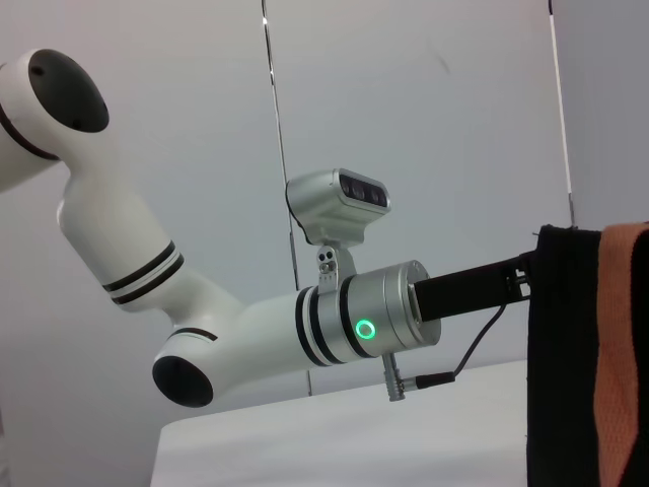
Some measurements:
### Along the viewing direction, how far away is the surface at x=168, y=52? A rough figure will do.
About 79 centimetres.

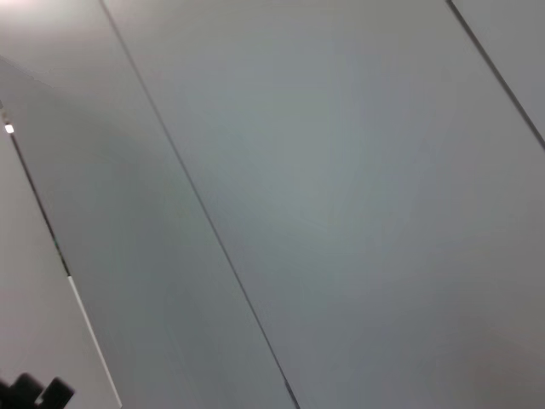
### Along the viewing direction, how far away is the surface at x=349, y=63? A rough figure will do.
About 58 centimetres.

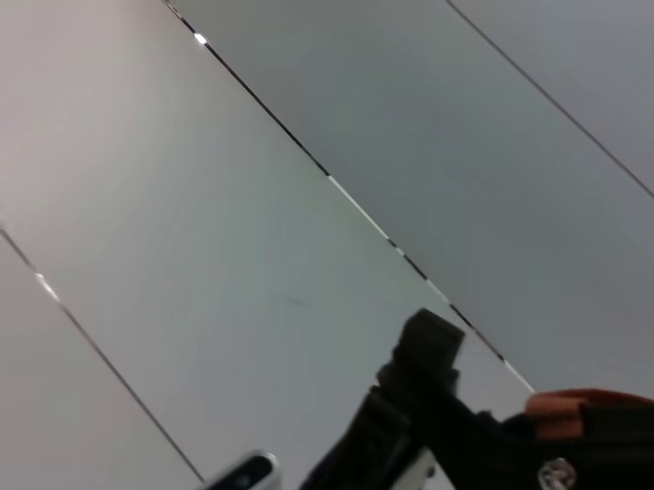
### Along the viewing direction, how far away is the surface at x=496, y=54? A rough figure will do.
About 58 centimetres.

